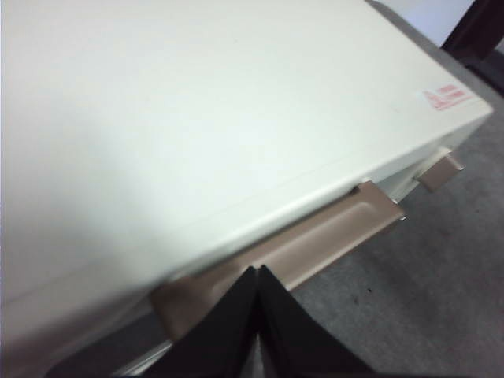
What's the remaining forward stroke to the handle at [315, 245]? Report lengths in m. Around 0.046 metres to go.
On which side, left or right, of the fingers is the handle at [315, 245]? Should be right.
